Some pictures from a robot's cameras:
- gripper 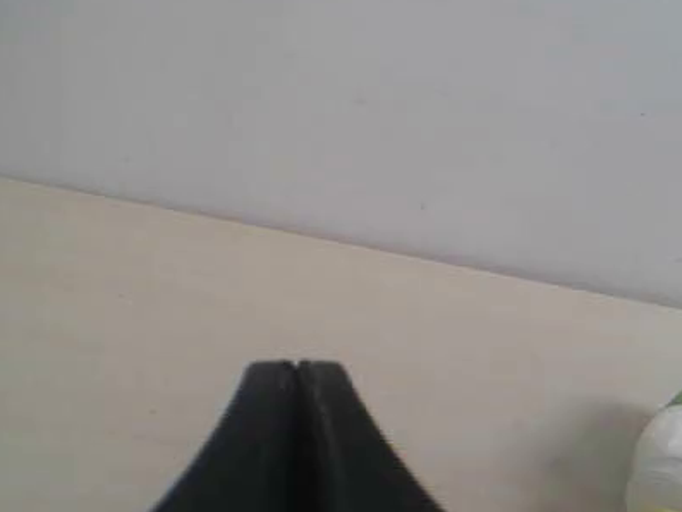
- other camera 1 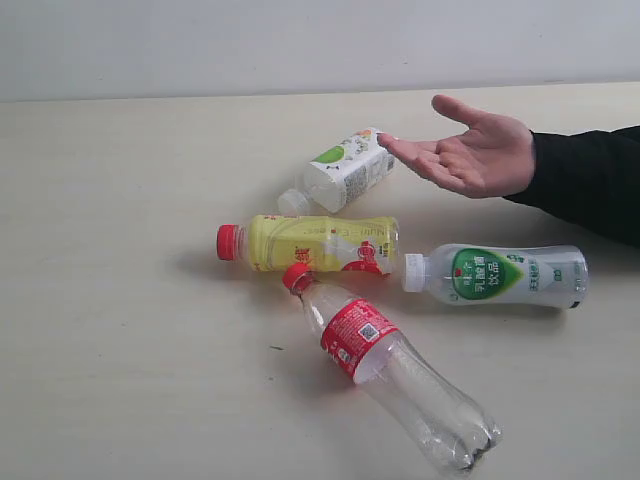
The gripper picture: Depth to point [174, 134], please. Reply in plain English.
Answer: I'd say 0.669 m.
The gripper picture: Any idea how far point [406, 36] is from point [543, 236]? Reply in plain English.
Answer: Roughly 0.227 m in a straight line.
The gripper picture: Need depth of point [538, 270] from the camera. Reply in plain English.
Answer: It's roughly 0.778 m from the lens.
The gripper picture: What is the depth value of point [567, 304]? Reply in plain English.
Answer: Around 0.728 m.
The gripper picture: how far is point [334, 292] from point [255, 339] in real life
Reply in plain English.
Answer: Best guess: 0.104 m.
